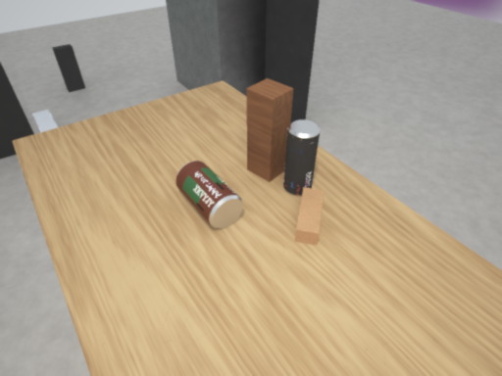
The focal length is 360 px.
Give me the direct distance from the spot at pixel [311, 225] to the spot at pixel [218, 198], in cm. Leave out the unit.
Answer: 15.3
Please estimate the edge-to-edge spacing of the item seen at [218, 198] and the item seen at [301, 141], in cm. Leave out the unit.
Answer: 10.1
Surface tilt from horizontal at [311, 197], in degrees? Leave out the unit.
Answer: 0
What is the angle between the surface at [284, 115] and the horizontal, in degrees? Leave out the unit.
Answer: 90
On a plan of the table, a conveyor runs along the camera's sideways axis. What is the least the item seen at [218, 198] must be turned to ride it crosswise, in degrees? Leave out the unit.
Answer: 36
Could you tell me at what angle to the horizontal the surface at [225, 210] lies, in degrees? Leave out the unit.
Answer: 90
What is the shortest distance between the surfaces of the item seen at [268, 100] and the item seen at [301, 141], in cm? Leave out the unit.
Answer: 2.2
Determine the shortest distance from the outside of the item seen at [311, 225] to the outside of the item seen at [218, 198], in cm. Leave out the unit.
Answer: 9.3
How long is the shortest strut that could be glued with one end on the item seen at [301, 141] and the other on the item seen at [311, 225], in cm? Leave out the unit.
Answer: 0.6
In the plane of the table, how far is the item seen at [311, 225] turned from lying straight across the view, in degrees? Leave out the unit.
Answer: 77
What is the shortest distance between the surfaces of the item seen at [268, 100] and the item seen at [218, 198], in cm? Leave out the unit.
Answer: 8.4
